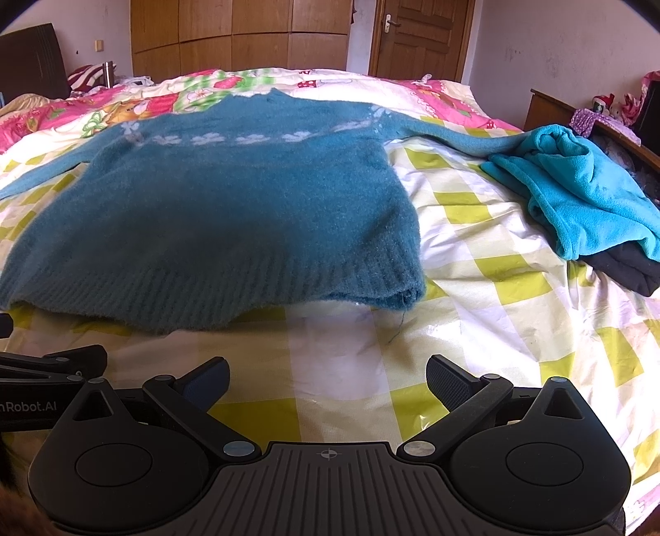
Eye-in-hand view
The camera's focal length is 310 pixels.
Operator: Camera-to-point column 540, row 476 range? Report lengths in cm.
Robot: Around 4.0 cm.
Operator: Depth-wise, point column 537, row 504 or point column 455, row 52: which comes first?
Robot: Point column 537, row 504.
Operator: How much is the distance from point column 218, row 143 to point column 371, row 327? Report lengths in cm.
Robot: Around 34.8 cm.
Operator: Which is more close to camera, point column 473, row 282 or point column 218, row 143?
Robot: Point column 473, row 282.
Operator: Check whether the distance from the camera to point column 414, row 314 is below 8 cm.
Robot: Nope.
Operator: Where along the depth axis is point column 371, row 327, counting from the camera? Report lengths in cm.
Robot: Around 18.9 cm.
